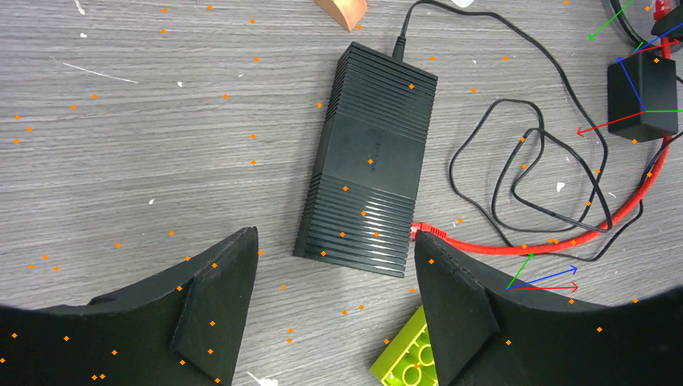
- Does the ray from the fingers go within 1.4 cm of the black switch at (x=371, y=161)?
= no
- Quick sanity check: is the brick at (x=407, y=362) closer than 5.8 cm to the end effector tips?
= no
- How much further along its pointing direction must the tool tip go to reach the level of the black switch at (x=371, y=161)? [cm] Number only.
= 7.1
